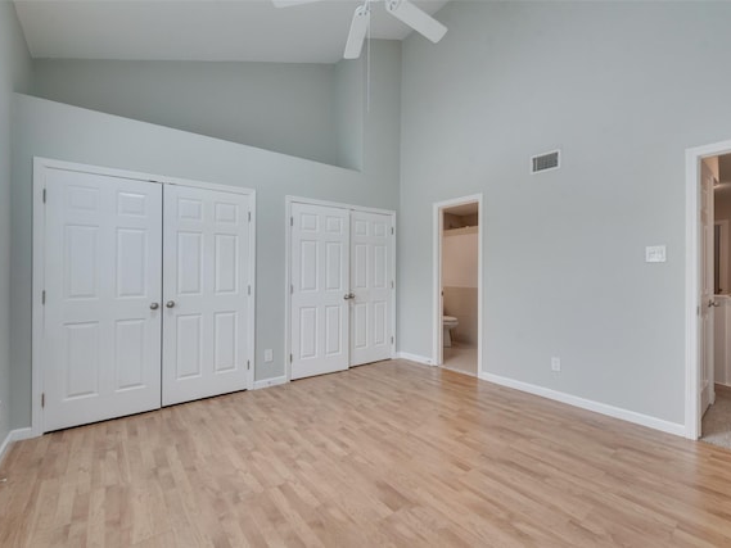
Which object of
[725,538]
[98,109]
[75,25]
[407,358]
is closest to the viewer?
[725,538]

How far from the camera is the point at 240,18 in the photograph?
3600 millimetres

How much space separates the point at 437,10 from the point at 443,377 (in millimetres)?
4562

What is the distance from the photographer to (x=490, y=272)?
3961 millimetres

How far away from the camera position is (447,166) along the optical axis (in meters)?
4.43

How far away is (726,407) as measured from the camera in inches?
123

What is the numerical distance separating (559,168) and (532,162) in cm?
29

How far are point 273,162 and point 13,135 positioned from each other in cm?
199

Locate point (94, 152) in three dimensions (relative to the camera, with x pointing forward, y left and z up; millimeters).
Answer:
(2962, 2178, 984)

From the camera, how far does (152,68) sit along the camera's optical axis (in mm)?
3945

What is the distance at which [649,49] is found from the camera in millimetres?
2761

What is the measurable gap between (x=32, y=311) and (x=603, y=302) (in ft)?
14.9

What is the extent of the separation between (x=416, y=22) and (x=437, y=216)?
241 centimetres

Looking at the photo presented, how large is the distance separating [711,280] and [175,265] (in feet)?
15.7

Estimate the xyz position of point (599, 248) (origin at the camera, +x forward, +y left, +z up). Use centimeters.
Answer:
(310, -207, 23)

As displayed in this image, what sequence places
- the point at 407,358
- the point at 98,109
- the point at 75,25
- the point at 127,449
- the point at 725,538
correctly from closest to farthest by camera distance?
the point at 725,538, the point at 127,449, the point at 75,25, the point at 98,109, the point at 407,358

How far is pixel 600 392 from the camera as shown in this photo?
308cm

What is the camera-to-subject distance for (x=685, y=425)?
2606 millimetres

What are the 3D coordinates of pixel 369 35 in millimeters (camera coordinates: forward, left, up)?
(4664, -58, 3108)

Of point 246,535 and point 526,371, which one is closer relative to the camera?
point 246,535

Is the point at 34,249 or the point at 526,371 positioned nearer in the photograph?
the point at 34,249

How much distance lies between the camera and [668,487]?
6.52ft

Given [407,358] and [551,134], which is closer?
[551,134]
